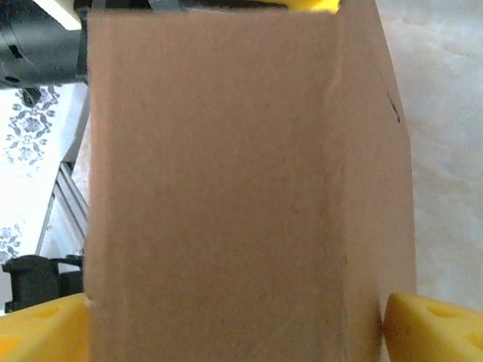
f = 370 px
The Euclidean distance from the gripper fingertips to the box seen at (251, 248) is 1.4 in.
